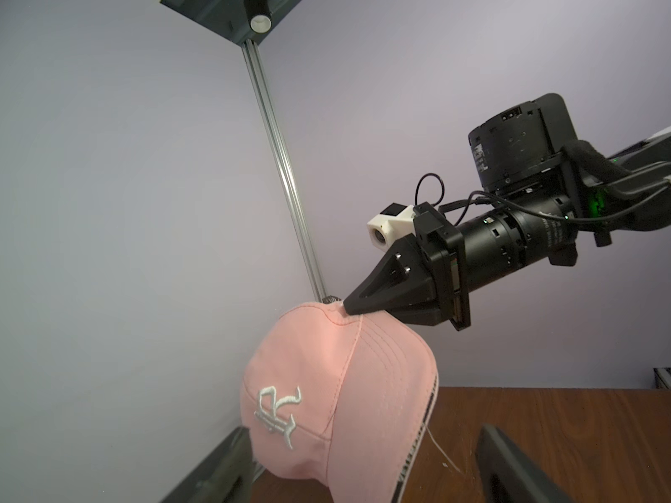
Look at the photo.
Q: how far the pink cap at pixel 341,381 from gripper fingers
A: 101 mm
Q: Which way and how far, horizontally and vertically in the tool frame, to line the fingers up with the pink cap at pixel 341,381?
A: left by 13 mm; down by 61 mm
